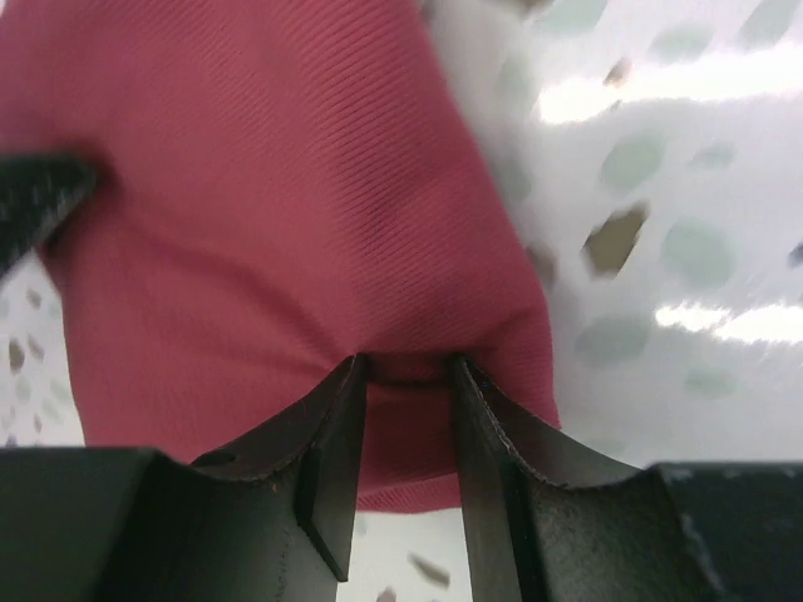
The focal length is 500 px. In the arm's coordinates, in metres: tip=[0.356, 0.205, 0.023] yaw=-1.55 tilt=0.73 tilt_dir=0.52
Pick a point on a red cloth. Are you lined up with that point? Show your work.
Red cloth: pixel (299, 213)
Going straight down, the gripper lands at: (406, 367)
Offset right in the image ≈ -0.028 m
Offset up in the image ≈ 0.046 m
Image right, in the arm's axes = (cos(yaw), sin(yaw)) = (cos(-1.55), sin(-1.55)) = (0.021, -1.000)
Image up, in the arm's axes = (-sin(yaw), cos(yaw)) = (1.000, 0.021)
Move = offset right × image right + offset up × image up = -0.028 × (0.021, -1.000) + 0.046 × (1.000, 0.021) = (0.045, 0.029) m
New position = tip + move = (0.356, 0.205) + (0.045, 0.029) = (0.401, 0.234) m
Distance to move = √(0.045² + 0.029²) = 0.054 m
Lined up (within 0.02 m)? 0.054 ≥ 0.02, so no
